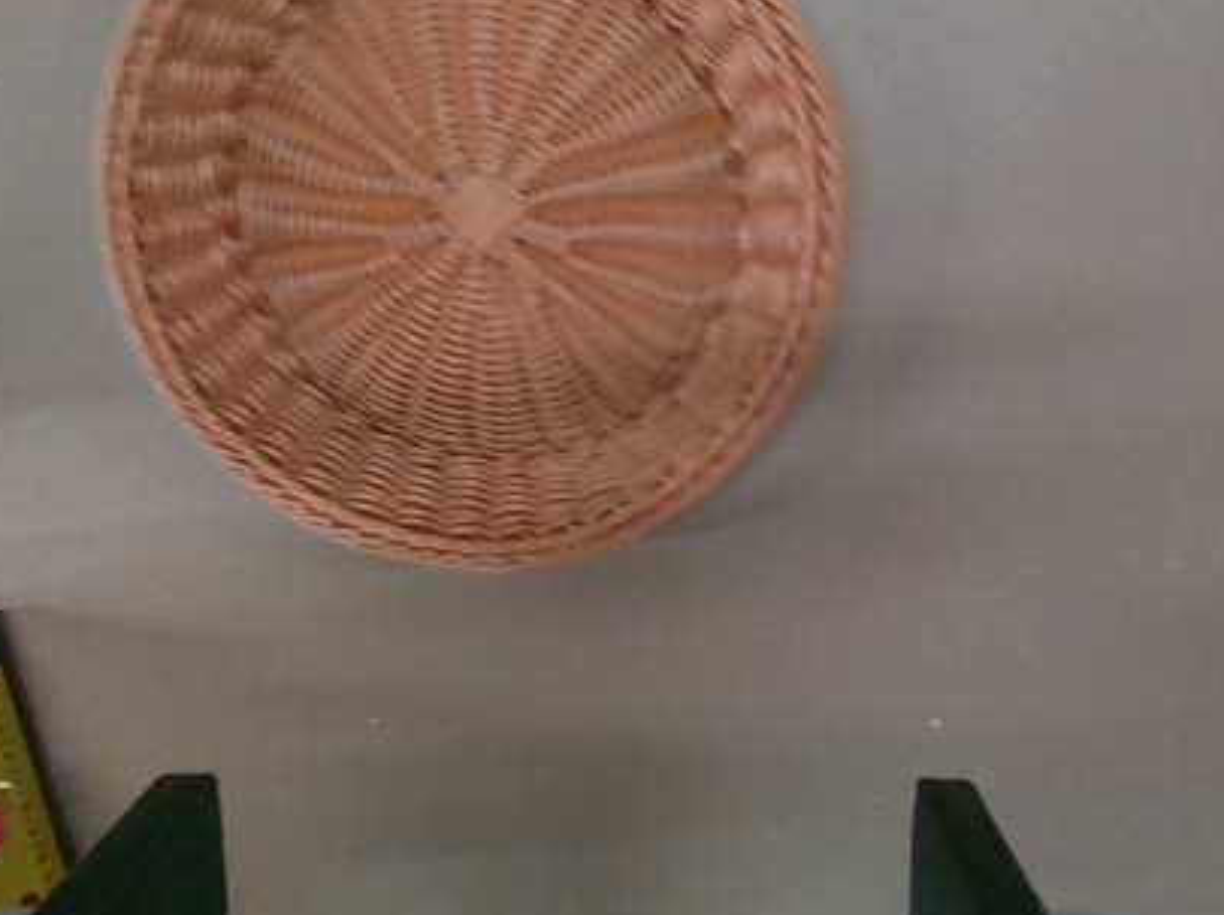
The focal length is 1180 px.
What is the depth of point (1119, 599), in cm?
54.5
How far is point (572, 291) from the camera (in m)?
0.507
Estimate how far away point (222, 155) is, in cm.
48.9
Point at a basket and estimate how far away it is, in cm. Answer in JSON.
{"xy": [469, 155], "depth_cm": 49.4}
